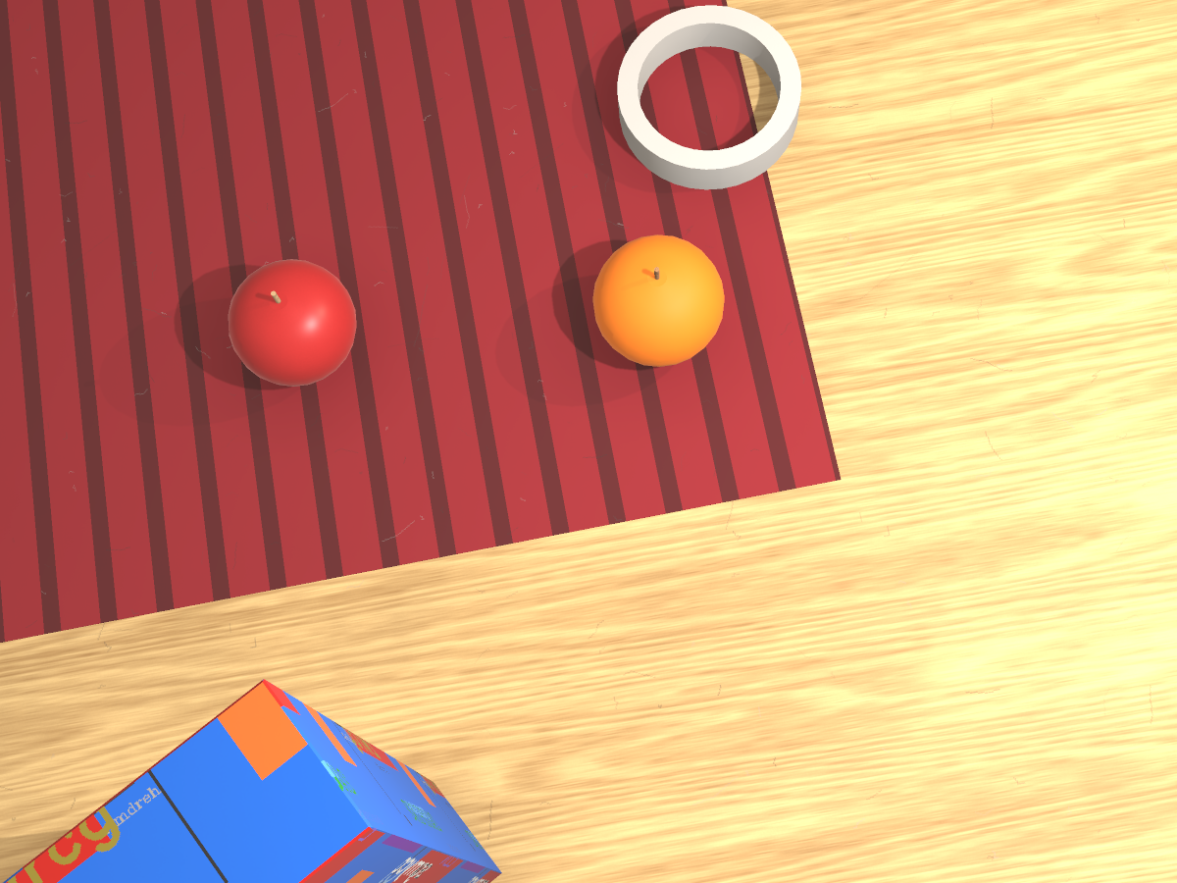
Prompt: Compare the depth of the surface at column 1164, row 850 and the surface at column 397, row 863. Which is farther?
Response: Looks like the surface at column 1164, row 850.

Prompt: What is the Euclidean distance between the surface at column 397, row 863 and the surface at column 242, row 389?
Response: Just about 37.3 centimetres.

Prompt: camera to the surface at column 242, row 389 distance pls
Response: Depth: 85.9 centimetres.

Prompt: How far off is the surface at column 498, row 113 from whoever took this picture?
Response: Its depth is about 89.7 centimetres.

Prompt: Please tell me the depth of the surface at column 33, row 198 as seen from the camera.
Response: Close to 90.0 centimetres.

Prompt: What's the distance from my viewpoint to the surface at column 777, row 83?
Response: 88.1 centimetres.

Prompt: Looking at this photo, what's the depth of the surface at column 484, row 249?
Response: 87.4 centimetres from the camera.

